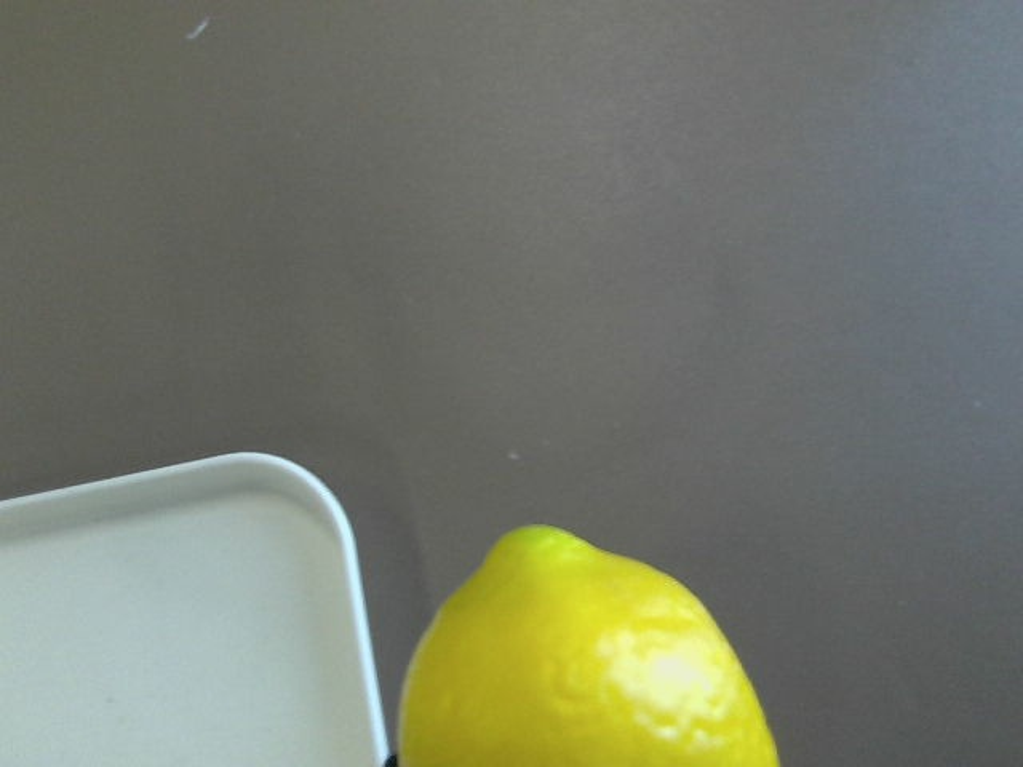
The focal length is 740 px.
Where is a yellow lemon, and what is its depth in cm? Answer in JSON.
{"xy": [569, 655], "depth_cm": 12.1}
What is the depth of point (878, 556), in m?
0.214
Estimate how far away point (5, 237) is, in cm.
25.8
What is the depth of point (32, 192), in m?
0.261
